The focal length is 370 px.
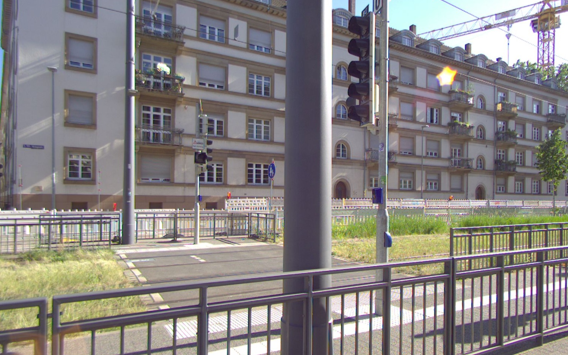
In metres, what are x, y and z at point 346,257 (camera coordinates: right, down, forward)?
(1.61, 1.96, 9.32)

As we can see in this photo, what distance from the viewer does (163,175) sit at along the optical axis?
24.1 m

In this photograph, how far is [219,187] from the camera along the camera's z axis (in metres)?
25.7

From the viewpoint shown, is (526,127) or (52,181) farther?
(526,127)

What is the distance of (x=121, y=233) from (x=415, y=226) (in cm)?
1225

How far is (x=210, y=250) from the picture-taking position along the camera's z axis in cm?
1036

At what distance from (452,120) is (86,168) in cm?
3247

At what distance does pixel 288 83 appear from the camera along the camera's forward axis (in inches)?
101

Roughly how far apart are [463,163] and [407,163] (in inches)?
327

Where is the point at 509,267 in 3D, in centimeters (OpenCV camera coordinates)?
(477, 184, 763)

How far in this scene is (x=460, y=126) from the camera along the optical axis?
3728cm

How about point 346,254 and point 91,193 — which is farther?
point 91,193

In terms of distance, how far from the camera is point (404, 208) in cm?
1877

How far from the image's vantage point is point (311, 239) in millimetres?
12685

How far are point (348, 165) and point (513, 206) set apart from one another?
40.7 feet

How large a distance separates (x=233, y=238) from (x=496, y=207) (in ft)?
58.7

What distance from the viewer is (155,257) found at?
891 centimetres

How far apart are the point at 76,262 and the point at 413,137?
3232cm

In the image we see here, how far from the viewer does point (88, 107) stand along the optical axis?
22.2m

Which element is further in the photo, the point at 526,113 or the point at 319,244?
the point at 526,113

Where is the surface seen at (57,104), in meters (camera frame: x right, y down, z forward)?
(-12.84, -3.97, 21.32)

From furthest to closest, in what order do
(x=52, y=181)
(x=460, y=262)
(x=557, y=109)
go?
(x=557, y=109) > (x=52, y=181) > (x=460, y=262)

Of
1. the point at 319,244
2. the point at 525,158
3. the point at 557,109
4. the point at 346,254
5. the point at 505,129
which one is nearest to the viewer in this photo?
the point at 346,254
